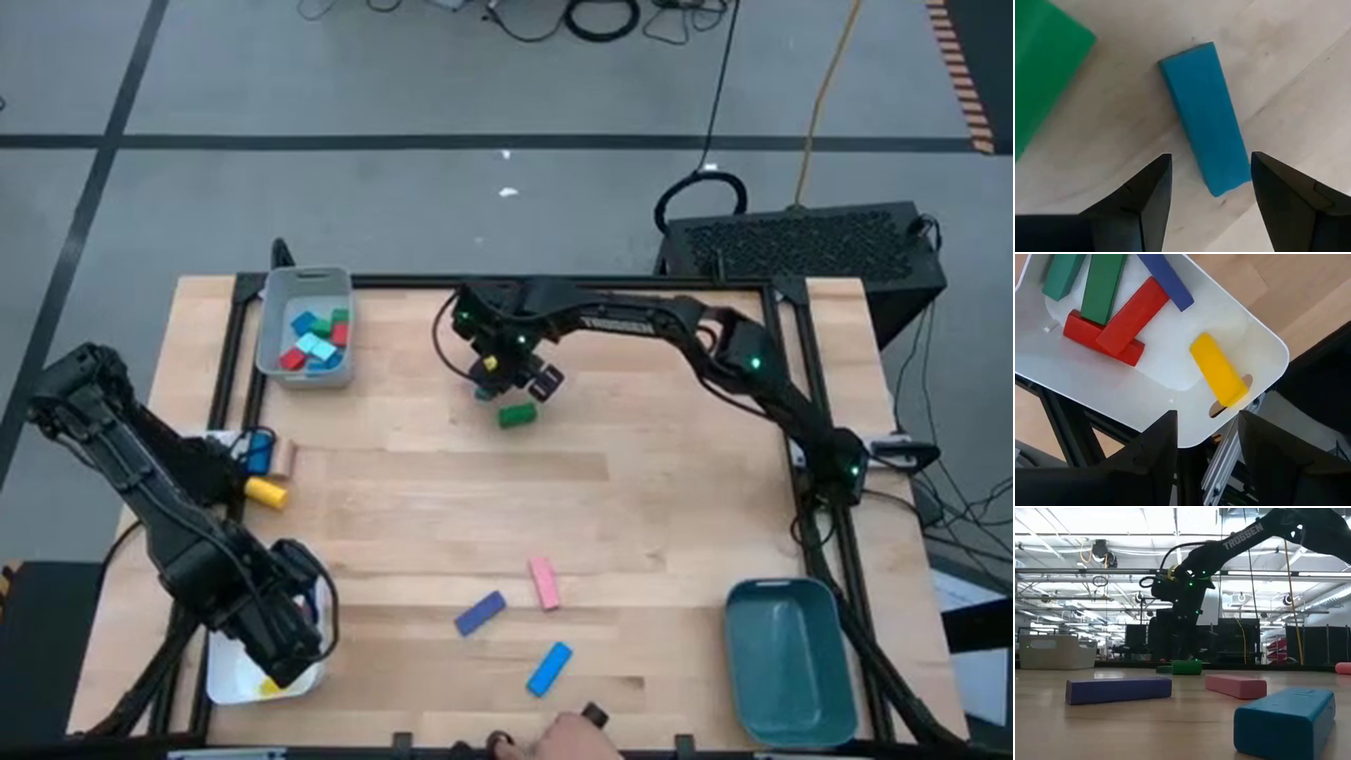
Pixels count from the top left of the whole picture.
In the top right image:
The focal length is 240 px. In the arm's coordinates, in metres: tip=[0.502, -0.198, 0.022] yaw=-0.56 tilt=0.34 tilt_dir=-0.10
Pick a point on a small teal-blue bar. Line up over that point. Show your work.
Small teal-blue bar: at (1205, 114)
Spot straight below the gripper: (1204, 156)
Gap right in the picture ≈ 0.000 m
Gap up in the picture ≈ 0.020 m
Picture right, in the arm's axes = (cos(yaw), sin(yaw)) = (cos(-0.56), sin(-0.56)) = (0.847, -0.531)
Picture up, in the arm's axes = (-sin(yaw), cos(yaw)) = (0.531, 0.847)
Move = gap right × picture right + gap up × picture up = 0.000 × (0.847, -0.531) + 0.020 × (0.531, 0.847) = (0.011, 0.017) m
Goal = tip + move = (0.502, -0.198) + (0.011, 0.017) = (0.513, -0.181) m
Length of the move = √(0.011² + 0.017²) = 0.02025 m
Lined up to begin with (within 0.02 m)? 0.02025 ≥ 0.02, so no
